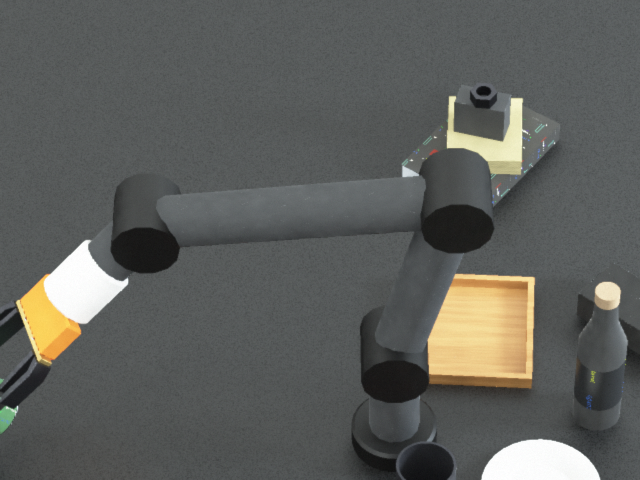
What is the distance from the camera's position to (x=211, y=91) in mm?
3535

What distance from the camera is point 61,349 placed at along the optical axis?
296.0cm

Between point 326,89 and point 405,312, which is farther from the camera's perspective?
point 326,89

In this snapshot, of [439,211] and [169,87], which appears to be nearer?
[439,211]

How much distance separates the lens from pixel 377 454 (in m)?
3.043

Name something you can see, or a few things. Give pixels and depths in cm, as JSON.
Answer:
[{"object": "nut", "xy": [482, 100], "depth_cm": 332.6}, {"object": "tray", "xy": [484, 333], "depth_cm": 321.1}]

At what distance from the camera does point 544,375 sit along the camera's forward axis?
10.383ft

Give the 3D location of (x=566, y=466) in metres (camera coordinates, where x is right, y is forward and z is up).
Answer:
(0.306, 3.054, -0.281)

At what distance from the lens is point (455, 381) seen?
124.10 inches

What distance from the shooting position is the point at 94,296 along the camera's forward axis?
2.935 m

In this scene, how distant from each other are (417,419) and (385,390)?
0.353 ft

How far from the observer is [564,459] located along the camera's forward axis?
3059mm

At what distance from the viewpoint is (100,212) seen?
337.7cm

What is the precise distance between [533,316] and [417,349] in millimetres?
326

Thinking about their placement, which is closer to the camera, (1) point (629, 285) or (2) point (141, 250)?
(2) point (141, 250)

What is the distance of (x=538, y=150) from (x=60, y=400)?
76.0 cm

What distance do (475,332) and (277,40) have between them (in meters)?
0.628

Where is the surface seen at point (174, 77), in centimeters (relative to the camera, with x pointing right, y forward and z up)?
(-21.0, 355.7, 23.5)
